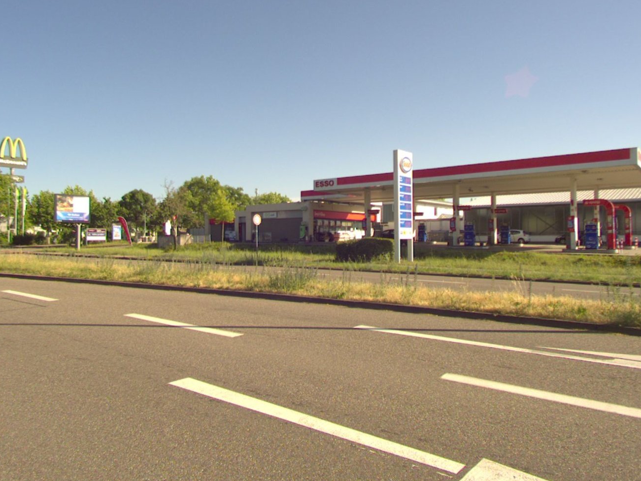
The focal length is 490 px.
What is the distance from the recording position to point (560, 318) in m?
7.92

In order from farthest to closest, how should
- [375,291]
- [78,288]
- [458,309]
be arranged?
[78,288], [375,291], [458,309]

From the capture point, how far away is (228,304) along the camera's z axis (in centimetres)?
1030

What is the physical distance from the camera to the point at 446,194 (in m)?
47.3

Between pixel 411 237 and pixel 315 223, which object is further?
pixel 315 223

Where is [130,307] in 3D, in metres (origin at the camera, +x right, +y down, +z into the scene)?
(-3.93, 1.34, 9.90)

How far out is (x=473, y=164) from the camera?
1360 inches

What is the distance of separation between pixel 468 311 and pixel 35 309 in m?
8.25

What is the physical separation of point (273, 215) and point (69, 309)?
45.7 metres

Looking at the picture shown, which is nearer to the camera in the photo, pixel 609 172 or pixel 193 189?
pixel 609 172

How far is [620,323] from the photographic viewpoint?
24.8ft

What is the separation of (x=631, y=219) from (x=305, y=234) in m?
27.7

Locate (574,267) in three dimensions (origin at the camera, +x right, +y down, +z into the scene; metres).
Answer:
(12.17, 1.24, 24.84)

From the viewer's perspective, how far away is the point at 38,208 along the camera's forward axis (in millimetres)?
70244

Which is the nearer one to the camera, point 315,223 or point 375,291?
point 375,291

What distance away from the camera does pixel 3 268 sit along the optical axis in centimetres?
1771

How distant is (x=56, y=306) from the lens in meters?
9.85

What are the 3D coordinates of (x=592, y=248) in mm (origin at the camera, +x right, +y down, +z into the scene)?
(17603, 443, 33577)

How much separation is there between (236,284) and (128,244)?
4665 cm

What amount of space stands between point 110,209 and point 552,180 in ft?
171

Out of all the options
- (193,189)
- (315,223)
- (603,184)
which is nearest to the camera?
(603,184)

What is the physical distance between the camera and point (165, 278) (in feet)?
43.2

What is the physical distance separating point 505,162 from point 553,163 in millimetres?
2881
